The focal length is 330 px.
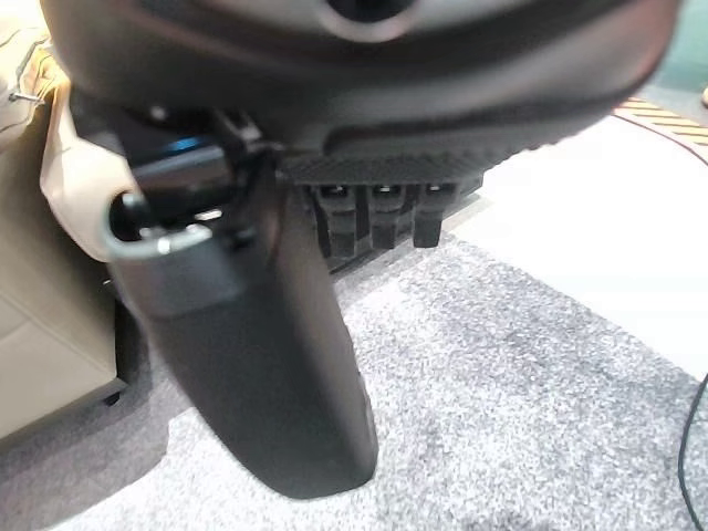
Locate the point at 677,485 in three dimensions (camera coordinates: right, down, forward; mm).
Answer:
(334, 213, 333)

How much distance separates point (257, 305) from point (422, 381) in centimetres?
42.8

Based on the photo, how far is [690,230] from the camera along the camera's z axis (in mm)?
541

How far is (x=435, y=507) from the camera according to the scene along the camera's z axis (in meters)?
0.359

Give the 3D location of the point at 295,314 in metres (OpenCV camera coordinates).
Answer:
(-0.012, 0.008, 0.070)

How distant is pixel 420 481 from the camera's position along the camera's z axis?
0.376 m

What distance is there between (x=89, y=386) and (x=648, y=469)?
2.240 ft

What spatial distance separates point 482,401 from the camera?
0.424 meters

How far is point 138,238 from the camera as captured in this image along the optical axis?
6.2 cm

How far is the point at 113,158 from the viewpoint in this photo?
1.219ft

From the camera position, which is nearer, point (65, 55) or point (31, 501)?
point (65, 55)

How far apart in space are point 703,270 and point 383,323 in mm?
479

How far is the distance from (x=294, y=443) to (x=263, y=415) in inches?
0.49

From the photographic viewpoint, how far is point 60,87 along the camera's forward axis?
1.748 ft

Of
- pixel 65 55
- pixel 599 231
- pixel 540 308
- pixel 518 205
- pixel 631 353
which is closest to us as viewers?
pixel 65 55

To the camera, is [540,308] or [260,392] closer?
[260,392]

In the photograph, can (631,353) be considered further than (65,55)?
Yes

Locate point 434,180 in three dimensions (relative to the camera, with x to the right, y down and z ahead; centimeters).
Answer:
(1.8, -2.0, 7.1)

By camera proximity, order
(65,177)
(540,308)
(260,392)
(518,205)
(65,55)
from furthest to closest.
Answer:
1. (518,205)
2. (540,308)
3. (65,177)
4. (260,392)
5. (65,55)

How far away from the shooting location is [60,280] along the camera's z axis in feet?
1.408

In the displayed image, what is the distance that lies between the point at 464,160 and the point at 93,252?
18.78 inches

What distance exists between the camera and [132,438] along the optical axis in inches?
19.00

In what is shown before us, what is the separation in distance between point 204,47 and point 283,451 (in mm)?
83
